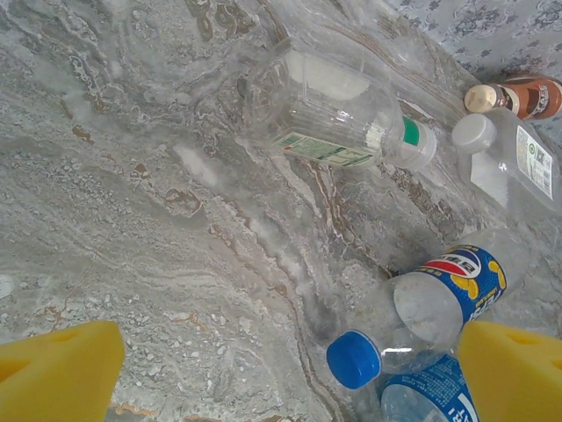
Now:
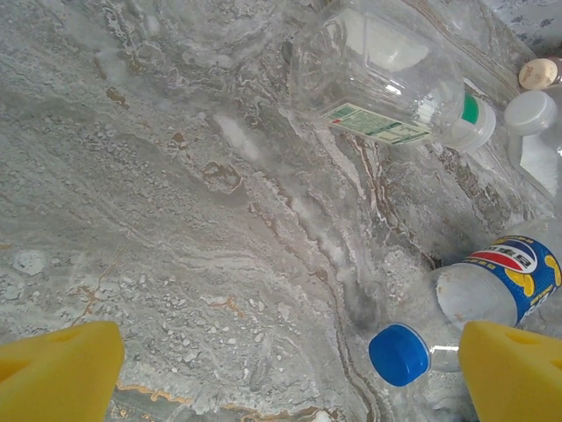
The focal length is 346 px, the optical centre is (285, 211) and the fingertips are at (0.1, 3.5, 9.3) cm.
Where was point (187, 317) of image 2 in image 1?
[151, 333]
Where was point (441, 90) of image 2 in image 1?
[379, 118]
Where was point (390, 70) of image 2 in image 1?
[330, 103]
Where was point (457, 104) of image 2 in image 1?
[397, 129]
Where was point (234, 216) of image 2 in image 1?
[195, 238]
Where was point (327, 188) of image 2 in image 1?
[284, 209]
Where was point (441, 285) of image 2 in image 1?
[397, 294]
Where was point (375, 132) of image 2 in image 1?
[325, 156]
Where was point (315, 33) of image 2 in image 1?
[265, 71]
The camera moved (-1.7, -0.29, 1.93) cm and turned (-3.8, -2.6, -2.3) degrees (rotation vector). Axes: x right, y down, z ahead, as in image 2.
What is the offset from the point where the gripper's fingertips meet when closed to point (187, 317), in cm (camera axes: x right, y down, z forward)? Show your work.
Match in image 1: (151, 333)
Lens distortion: small
Corrected for the turn = (151, 333) rotated by (3.8, 2.6, 2.3) degrees = (167, 301)
Disparity in x = 167 - 187 = -20 px
Pixels from centre = 167 - 285 = -118 px
Depth = (focal length * move right - pixels from centre * move ahead) / disparity = (346 * (-1.7) - (-118) * 1.93) / (-20) = (-588.2 - (-227.74)) / (-20) = -360.46 / (-20) = 18.0 cm
Right of the camera = (x - centre x) * depth / focal length = (187 - 285) * 18.0 / 346 = -5.1 cm
Down from the camera = (y - centre y) * depth / focal length = (317 - 211) * 18.0 / 346 = 5.5 cm
Offset = (right, down, depth) - fingertips = (-5.1, 5.5, 18.0) - (0.1, 3.5, 9.3) = (-5.2, 2.0, 8.7) cm
Between the fingers? no
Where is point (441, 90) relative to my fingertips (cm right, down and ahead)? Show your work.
Match in image 1: (379, 118)
Lens distortion: small
Corrected for the turn = (379, 118) rotated by (3.8, 2.6, 2.3) degrees = (402, 96)
Disparity in x = 402 - 441 = -39 px
Pixels from centre = 402 - 285 = 117 px
Depth = (focal length * move right - pixels from centre * move ahead) / disparity = (346 * (-1.7) - 117 * 1.93) / (-39) = (-588.2 - 225.81) / (-39) = -814.01 / (-39) = 20.9 cm
Right of the camera = (x - centre x) * depth / focal length = (441 - 285) * 20.9 / 346 = 9.4 cm
Down from the camera = (y - centre y) * depth / focal length = (90 - 211) * 20.9 / 346 = -7.3 cm
Offset = (right, down, depth) - fingertips = (9.4, -7.3, 20.9) - (0.1, 3.5, 9.3) = (9.3, -10.8, 11.6) cm
Between the fingers? no
